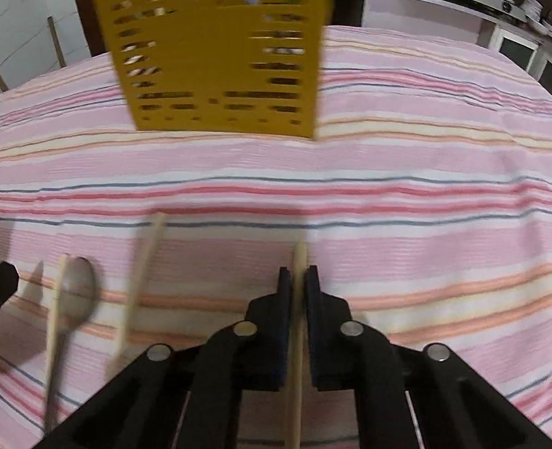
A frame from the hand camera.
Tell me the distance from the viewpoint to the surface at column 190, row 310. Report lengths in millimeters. 128 mm
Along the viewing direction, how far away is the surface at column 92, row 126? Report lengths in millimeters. 214 mm
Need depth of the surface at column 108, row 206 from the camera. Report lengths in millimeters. 163 mm
